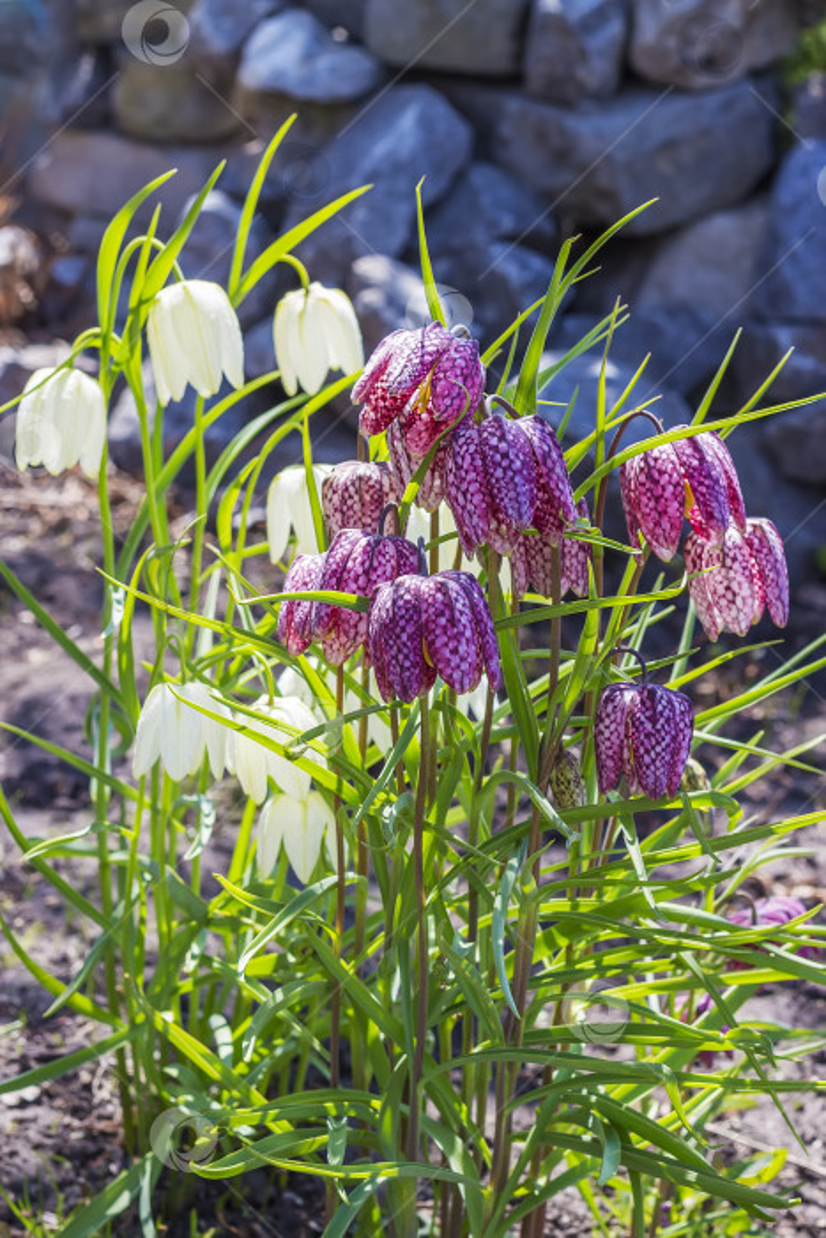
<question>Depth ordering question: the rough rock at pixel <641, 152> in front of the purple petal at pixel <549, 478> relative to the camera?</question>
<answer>no</answer>
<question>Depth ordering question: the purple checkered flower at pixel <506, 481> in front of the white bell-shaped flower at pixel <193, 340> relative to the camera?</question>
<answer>yes</answer>
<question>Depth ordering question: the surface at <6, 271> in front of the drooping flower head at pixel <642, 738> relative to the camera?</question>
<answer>no</answer>
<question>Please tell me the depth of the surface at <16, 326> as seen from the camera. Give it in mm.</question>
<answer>approximately 2175 mm</answer>
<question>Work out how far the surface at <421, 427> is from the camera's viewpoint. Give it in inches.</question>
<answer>approximately 25.9 in</answer>
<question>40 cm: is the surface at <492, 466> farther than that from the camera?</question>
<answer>yes</answer>
